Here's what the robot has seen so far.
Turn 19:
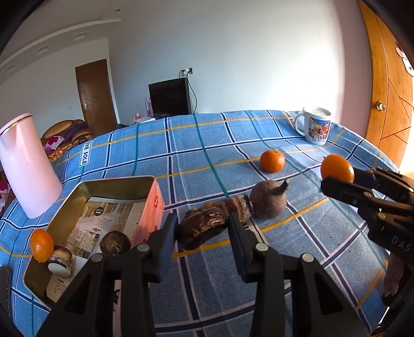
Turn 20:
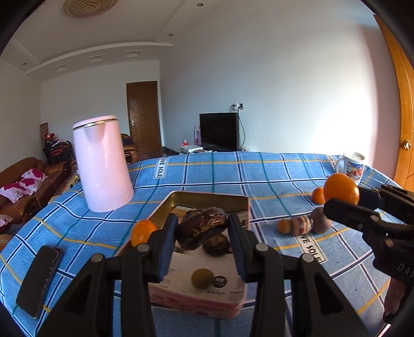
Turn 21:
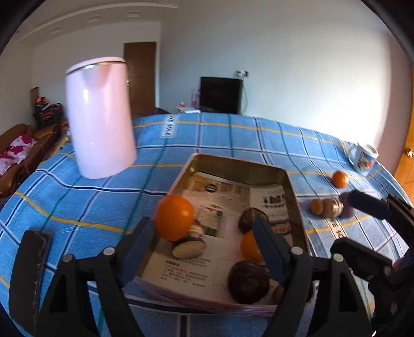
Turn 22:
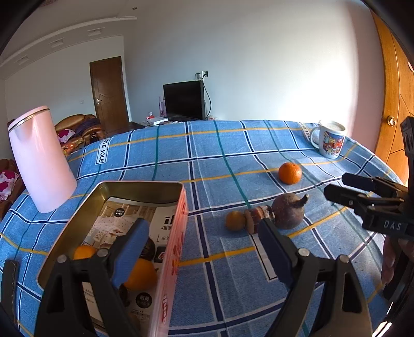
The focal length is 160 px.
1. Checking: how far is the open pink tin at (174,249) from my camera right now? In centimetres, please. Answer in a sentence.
It's about 14.3 cm away.
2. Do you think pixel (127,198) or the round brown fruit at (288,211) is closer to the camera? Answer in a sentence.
It looks like the round brown fruit at (288,211) is nearer.
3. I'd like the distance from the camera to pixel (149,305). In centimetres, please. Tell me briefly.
11.4 cm or so.
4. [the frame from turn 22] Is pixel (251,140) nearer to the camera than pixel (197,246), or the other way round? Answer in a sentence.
That's pixel (197,246).
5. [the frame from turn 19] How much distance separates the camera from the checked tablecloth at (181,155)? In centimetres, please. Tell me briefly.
Looks like 34.0 cm.
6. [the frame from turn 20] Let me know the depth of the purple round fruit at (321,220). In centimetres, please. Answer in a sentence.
The depth is 20.0 cm.
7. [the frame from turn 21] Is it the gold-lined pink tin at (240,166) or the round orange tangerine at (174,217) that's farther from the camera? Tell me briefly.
The gold-lined pink tin.
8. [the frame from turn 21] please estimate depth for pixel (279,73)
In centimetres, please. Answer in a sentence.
The depth is 110.9 cm.
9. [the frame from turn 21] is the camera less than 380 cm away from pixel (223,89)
Yes
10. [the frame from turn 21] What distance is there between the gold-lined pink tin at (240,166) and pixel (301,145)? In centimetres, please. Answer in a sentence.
The distance is about 28.5 cm.
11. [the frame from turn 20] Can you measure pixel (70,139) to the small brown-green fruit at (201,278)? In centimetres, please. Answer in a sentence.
The distance is about 447.6 cm.
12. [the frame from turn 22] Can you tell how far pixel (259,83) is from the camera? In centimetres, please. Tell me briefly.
Depth: 110.4 cm.
